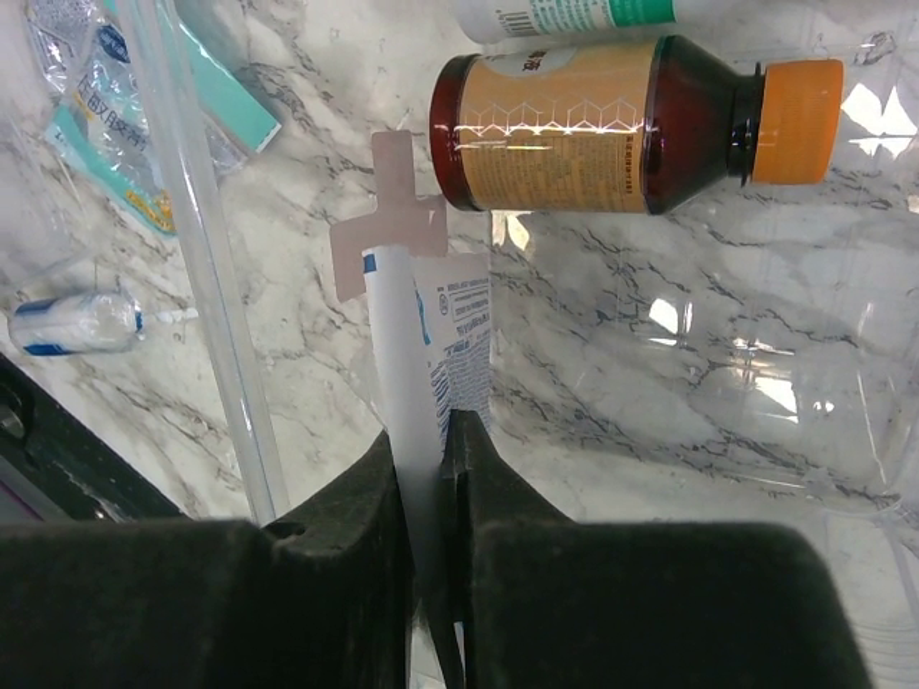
Would nudging the white bottle located at (96, 322) rightward in the camera's view give it more room from the brown bottle located at (626, 128)?

no

Suppose the brown bottle located at (626, 128) gets flicked horizontally so it leaves the picture as soon as possible. Does it go left or right?

right

To centre the white bottle located at (96, 322), which direction would be productive to pan, left or right?

left

